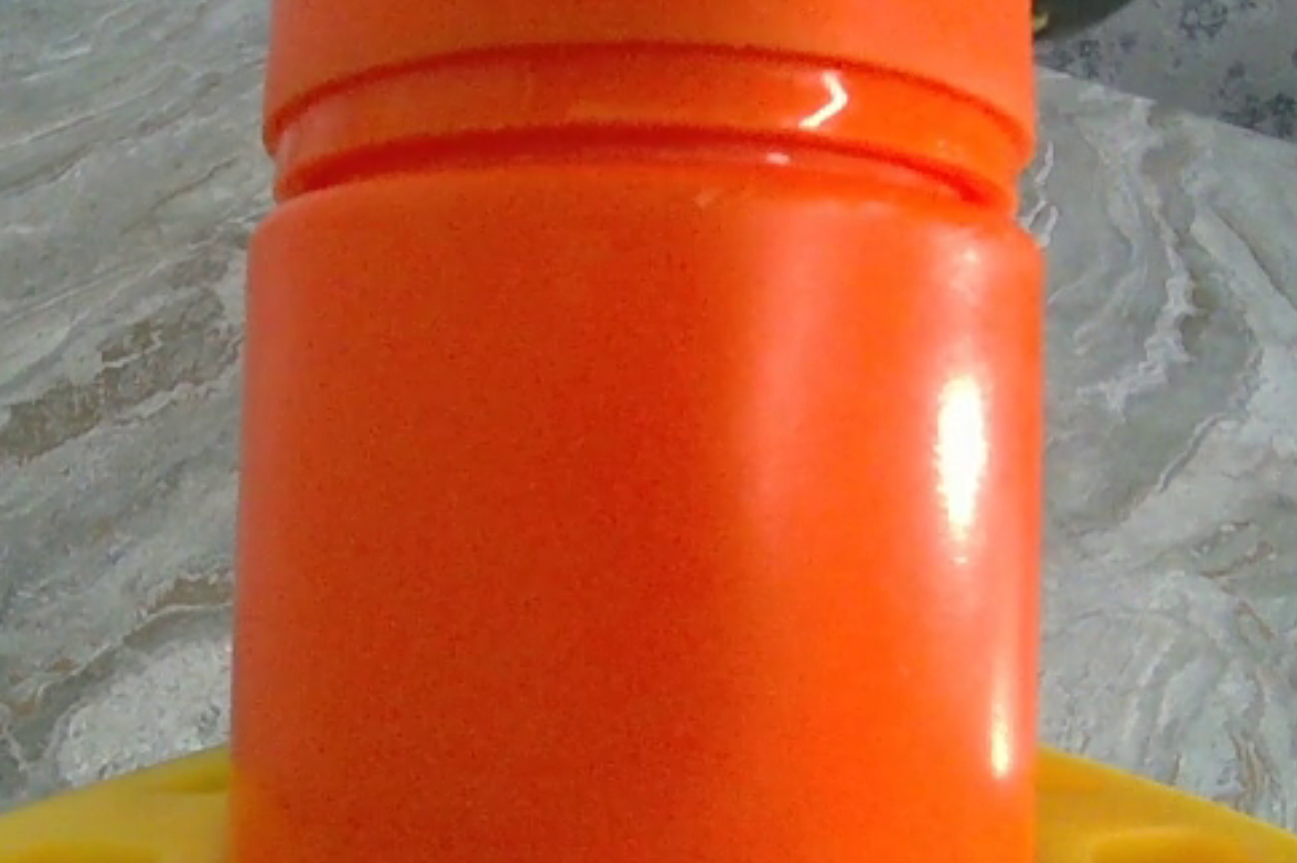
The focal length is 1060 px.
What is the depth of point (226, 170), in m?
0.466
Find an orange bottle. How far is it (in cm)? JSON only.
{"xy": [633, 687], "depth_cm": 5.1}
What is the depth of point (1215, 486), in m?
0.401
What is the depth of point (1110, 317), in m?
0.458
